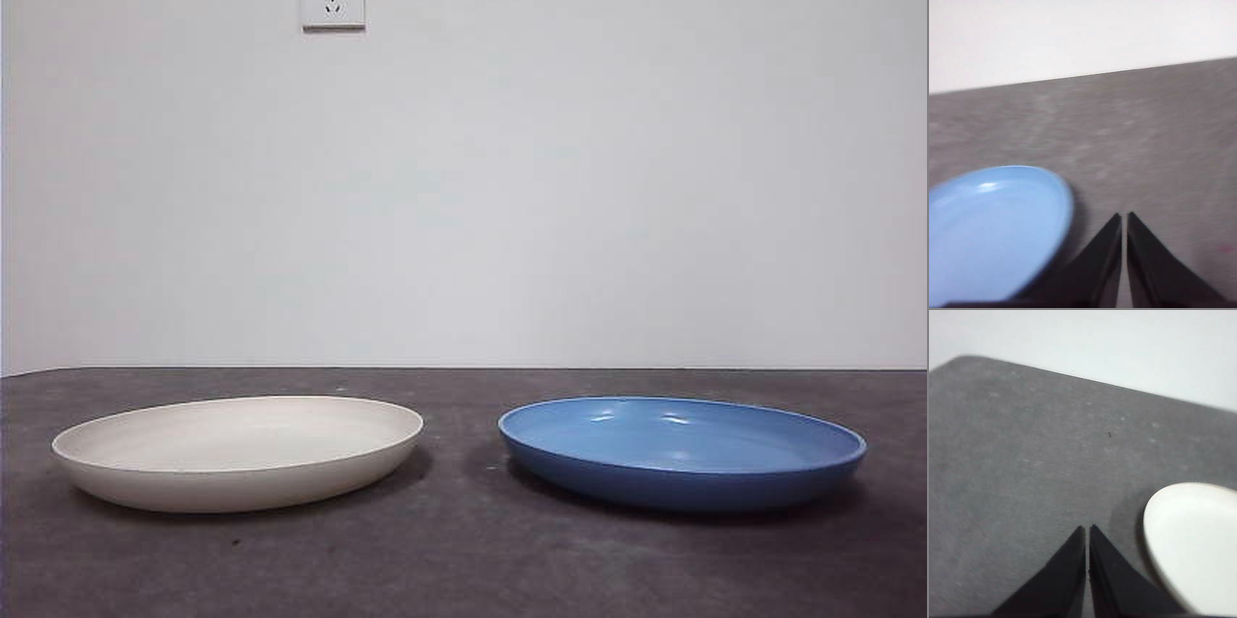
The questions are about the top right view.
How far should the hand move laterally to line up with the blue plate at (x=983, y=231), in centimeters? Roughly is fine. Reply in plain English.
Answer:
Seen from the wrist camera, the blue plate at (x=983, y=231) is offset from the fingertips by 14 cm left.
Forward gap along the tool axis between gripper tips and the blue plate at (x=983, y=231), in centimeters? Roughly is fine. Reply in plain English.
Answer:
Looking down the gripper's axis, the fingertips are behind the blue plate at (x=983, y=231) by 15 cm.
